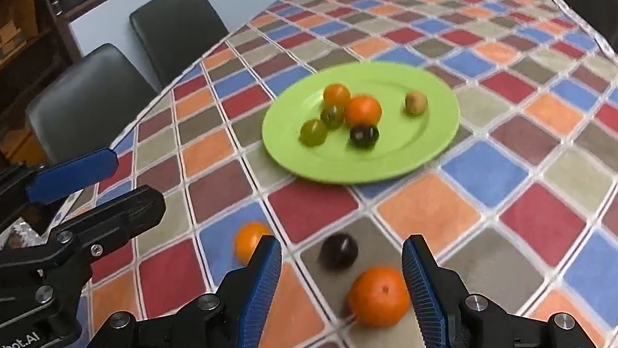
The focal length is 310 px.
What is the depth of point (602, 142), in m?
0.268
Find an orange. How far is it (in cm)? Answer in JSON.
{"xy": [377, 295], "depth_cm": 17.6}
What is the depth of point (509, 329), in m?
0.063
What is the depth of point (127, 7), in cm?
80.6
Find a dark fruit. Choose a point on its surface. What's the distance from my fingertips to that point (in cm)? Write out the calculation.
Where the fingertips would meet: at (344, 244), depth ≈ 12.9 cm
Dark fruit: at (338, 251), depth ≈ 21.7 cm
Forward = object depth - fingertip depth = 21.7 - 12.9 = 8.8 cm
Right of the fingertips ≈ -0.4 cm
Down from the fingertips ≈ 3.0 cm
Distance = √(forward² + right² + down²) = √(8.8² + (-0.4)² + 3.0²) = 9.3 cm
